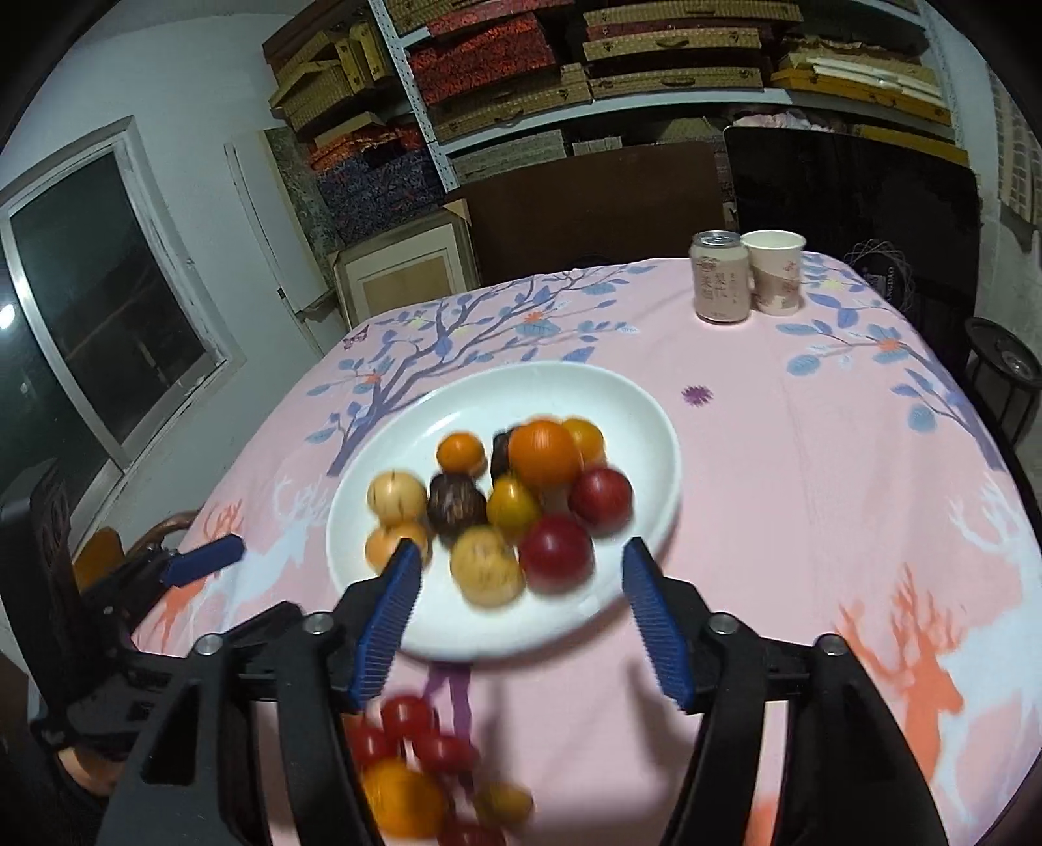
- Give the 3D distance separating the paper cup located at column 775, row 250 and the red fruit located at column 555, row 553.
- ~36 cm
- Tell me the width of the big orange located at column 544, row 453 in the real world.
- ~4 cm
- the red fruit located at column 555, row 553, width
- ~4 cm
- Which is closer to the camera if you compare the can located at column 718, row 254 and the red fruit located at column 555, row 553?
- the red fruit
